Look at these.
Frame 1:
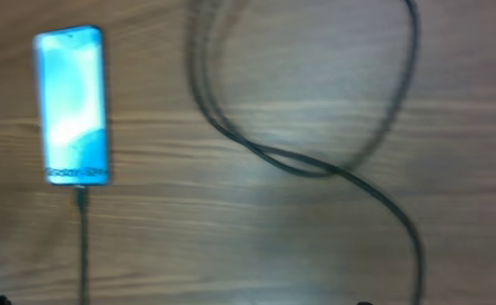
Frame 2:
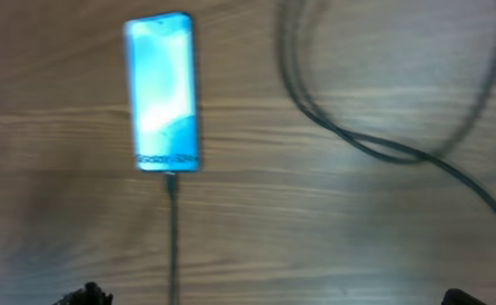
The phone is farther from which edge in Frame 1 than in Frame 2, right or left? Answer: right
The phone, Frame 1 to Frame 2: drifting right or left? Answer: right
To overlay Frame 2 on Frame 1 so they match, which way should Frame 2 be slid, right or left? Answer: left
